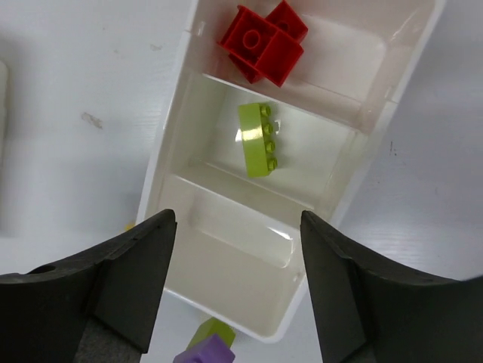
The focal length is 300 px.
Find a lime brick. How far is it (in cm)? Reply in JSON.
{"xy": [256, 139], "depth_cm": 25.6}
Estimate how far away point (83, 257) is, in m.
0.087
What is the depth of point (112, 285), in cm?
8.4
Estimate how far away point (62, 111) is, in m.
0.347
